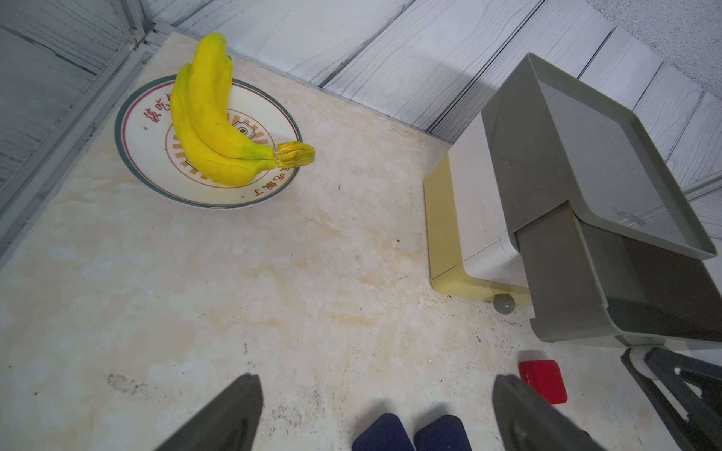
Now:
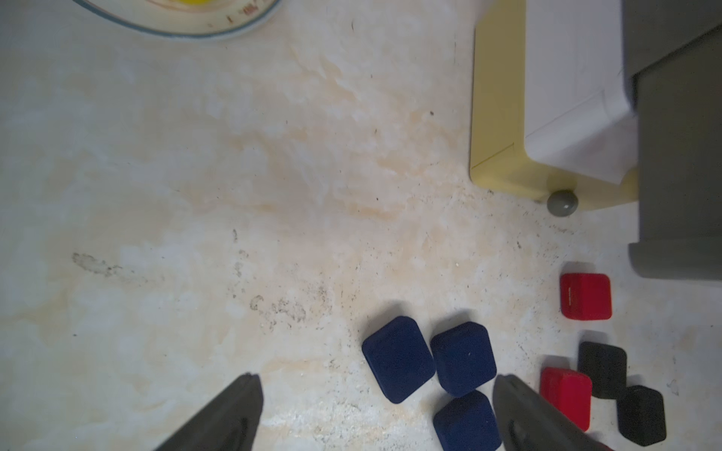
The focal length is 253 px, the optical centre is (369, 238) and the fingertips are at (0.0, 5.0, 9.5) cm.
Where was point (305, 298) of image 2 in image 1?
[301, 402]
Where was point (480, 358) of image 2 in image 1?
[459, 450]
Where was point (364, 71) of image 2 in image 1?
[347, 216]
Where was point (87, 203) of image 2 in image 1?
[129, 329]
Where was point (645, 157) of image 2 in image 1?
[531, 282]
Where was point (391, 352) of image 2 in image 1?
[378, 449]
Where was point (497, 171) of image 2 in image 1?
[451, 281]
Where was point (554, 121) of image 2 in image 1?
[479, 252]
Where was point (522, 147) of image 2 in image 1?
[463, 268]
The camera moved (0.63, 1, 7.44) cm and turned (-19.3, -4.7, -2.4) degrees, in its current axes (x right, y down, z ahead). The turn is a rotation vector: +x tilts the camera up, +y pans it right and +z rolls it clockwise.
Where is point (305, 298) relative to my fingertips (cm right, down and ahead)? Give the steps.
Match in image 1: (301, 402)
Lens distortion: small
With the camera's turn undone = (301, 402) rotated by (19.3, 4.7, 2.4) degrees = (326, 296)
Shift in x = 326 - 305 = 21 px
Pixels from centre = 326 - 369 = -43 px
Depth = (focal length * move right - pixels from centre * move ahead) / shift = (253 * 0.63 - (-43) * 7.44) / 21 = (159.39 - (-319.92)) / 21 = 479.31 / 21 = 22.8 cm
Right of the camera ≈ -5.8 cm
Down from the camera ≈ 5.0 cm
Offset = (right, down, depth) - fingertips = (-5.8, 5.0, 22.8) - (0.0, 5.0, 9.5) = (-5.8, 0.0, 13.3) cm
Would closing now pinch that exact spot? no
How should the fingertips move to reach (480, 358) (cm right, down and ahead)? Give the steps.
Match in image 1: (459, 450)
Lens distortion: small, but non-square pixels can throw off triangulation
Depth by eye ≈ 25.1 cm
Right of the camera ≈ 11.0 cm
Down from the camera ≈ 11.1 cm
Offset = (right, down, depth) - fingertips = (11.0, 11.1, 25.1) - (0.0, 5.0, 9.5) = (11.0, 6.1, 15.6) cm
Would closing now pinch that exact spot? no
